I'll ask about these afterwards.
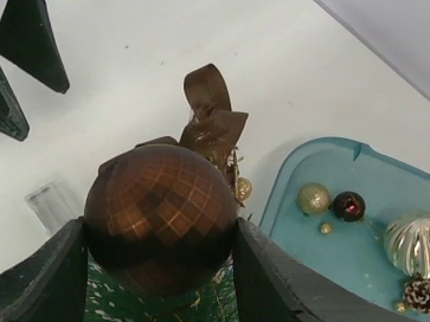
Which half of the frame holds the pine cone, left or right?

Right.

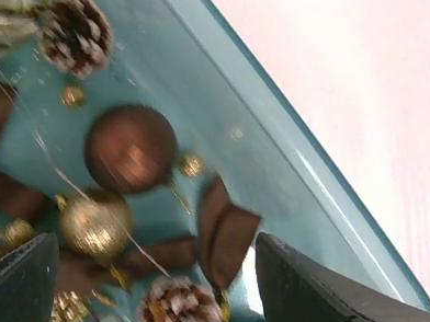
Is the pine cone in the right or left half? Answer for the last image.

Left.

